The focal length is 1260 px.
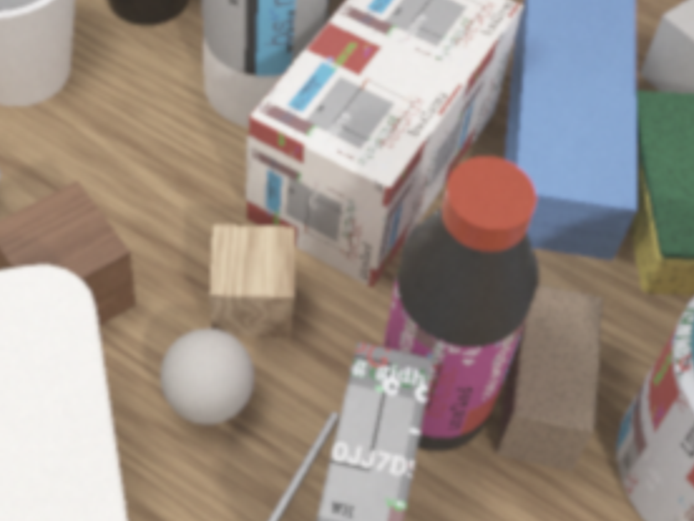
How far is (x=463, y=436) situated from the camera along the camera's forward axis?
53.5 cm

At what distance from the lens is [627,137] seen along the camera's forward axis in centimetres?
58.7

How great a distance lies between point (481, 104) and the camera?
604 millimetres

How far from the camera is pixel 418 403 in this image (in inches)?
18.25

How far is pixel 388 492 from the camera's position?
44.5 cm

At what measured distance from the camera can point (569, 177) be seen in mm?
572

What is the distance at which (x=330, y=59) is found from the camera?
0.551 m
